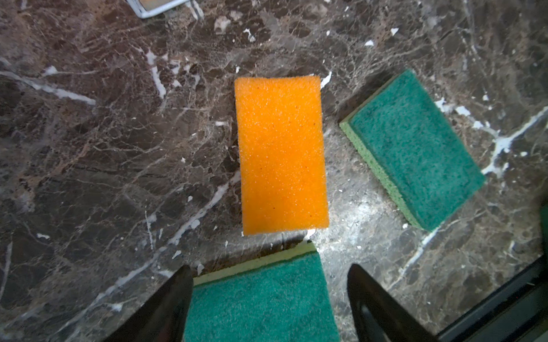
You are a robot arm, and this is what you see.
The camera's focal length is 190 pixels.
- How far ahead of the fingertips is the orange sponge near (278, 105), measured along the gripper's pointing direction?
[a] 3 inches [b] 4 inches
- b
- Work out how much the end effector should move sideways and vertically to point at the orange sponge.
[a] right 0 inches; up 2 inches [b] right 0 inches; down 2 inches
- a
